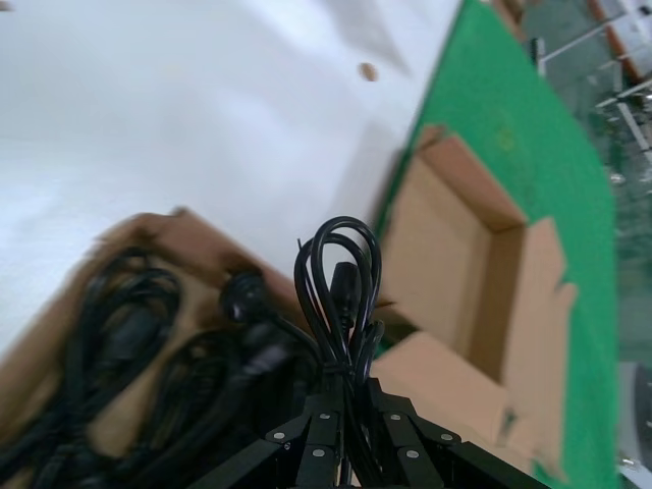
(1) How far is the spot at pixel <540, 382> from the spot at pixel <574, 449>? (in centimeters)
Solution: About 13.0 cm
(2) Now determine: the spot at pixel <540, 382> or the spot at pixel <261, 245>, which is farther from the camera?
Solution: The spot at pixel <540, 382>
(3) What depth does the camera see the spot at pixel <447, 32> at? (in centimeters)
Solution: About 65.7 cm
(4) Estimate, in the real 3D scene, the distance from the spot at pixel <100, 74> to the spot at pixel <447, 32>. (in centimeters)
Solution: About 56.2 cm
